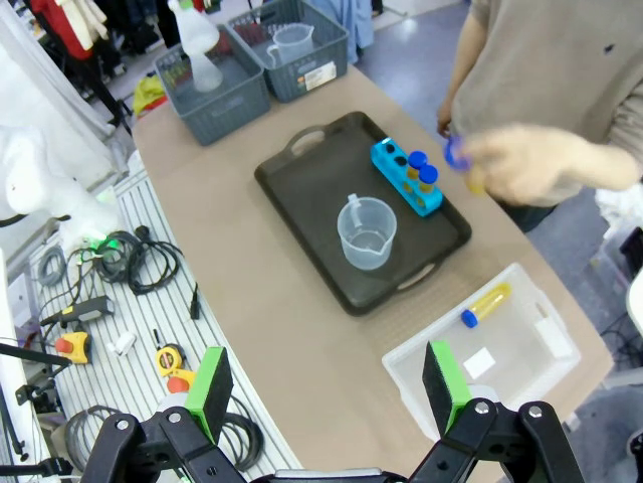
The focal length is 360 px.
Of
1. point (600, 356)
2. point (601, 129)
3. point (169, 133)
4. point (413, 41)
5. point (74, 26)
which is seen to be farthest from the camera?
point (413, 41)

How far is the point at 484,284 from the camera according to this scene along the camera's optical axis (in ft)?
2.088

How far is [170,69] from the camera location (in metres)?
0.884

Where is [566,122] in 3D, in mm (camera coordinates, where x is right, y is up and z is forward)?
(445, 230, 534)

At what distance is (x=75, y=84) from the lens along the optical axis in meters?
2.323

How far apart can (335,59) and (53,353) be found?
1113mm

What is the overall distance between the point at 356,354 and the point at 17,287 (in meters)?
1.527

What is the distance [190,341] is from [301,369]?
1.093ft

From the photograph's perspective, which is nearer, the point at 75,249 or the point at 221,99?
the point at 221,99

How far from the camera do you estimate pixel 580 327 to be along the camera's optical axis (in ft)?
1.879

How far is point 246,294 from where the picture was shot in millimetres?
689

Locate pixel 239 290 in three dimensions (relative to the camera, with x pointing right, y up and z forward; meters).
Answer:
(-0.160, -0.081, 0.694)

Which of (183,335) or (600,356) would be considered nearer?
(600,356)

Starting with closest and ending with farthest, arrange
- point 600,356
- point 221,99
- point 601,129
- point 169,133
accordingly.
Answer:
point 601,129
point 600,356
point 221,99
point 169,133

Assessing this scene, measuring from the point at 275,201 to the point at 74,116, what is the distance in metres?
1.788

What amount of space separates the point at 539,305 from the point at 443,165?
0.355 m

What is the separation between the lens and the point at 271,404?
60.4 centimetres

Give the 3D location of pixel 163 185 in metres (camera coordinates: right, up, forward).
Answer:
(-0.385, 0.152, 0.820)

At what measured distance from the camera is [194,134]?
30.95 inches

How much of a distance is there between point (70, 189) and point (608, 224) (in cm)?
230.1

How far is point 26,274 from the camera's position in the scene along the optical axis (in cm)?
125.7

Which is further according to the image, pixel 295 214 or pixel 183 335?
pixel 183 335

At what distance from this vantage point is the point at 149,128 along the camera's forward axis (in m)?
0.908
